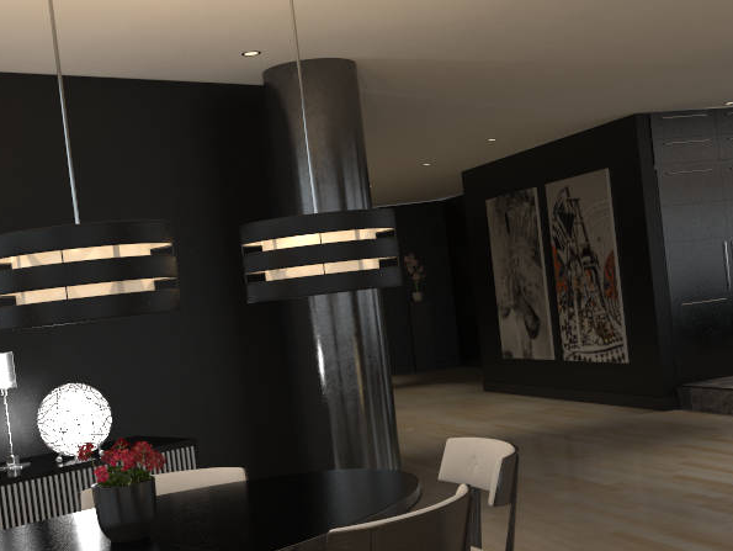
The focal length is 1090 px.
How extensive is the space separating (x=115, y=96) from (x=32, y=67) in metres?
0.55

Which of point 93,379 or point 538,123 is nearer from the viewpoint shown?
point 93,379

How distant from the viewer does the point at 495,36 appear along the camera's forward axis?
20.2 ft

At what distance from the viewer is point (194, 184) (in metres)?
6.31

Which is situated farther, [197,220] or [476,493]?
[197,220]

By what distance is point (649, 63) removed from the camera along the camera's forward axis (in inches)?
298

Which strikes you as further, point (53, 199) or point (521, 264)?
point (521, 264)

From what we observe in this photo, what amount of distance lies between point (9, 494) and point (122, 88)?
7.85 feet

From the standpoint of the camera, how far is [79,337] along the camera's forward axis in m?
5.73

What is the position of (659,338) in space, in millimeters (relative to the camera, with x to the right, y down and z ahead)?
(2683, 579, 9989)

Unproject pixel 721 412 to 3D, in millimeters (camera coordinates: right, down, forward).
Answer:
(3086, 1193, 9470)

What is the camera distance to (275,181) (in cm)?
636

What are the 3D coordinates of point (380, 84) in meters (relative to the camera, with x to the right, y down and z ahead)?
(0.09, -1.24, 7.17)

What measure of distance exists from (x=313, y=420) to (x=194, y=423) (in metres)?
0.68

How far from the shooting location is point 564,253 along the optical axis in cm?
1133

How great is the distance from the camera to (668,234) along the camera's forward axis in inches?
396

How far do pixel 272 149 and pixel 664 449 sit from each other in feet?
12.4

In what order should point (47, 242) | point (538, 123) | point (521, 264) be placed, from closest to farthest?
point (47, 242) → point (538, 123) → point (521, 264)

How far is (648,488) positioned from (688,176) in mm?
4303

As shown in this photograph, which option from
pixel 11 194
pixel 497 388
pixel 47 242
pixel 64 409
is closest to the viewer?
pixel 47 242

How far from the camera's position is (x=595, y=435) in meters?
9.00

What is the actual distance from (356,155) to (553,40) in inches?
53.1

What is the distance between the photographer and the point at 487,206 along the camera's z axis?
12.9 meters
